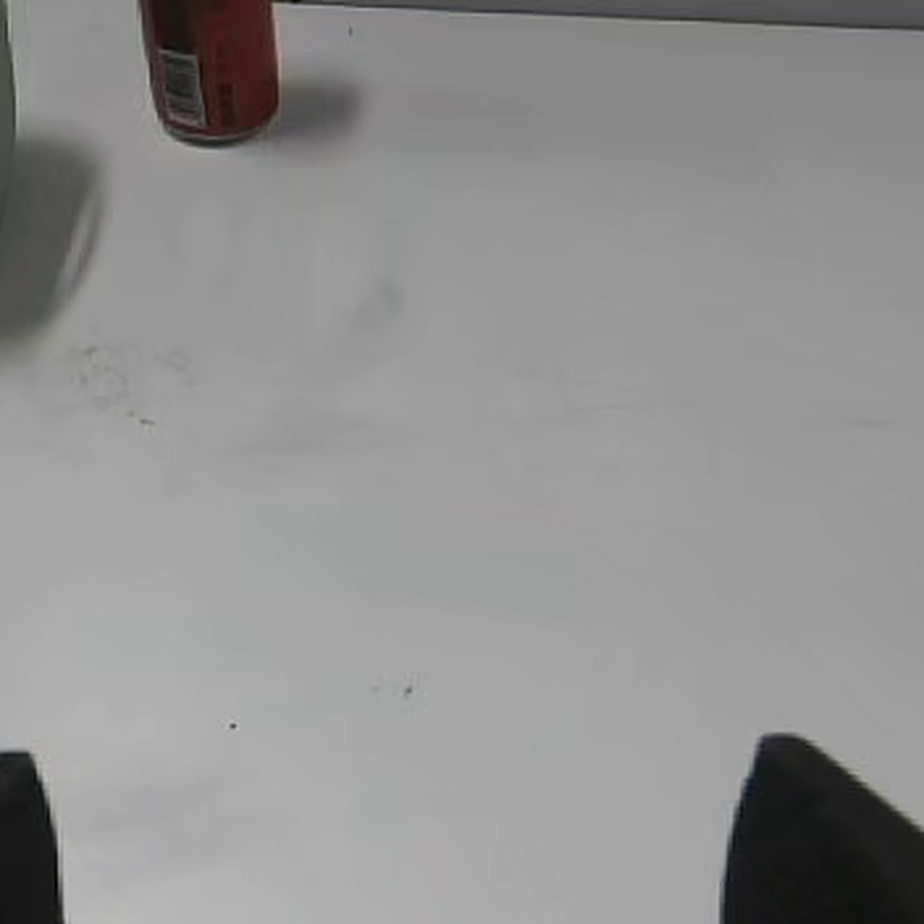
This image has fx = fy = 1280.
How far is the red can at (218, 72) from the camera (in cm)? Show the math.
Actual size: about 5.3 cm
Edges: (150, 72), (276, 72)
Size in the image = 276 - 150 = 126 px
Depth = focal length * actual size / size in the image = 1280 * 5.3 / 126 = 53.8 cm
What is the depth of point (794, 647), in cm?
39.6
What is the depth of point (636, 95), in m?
0.599
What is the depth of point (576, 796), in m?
0.361
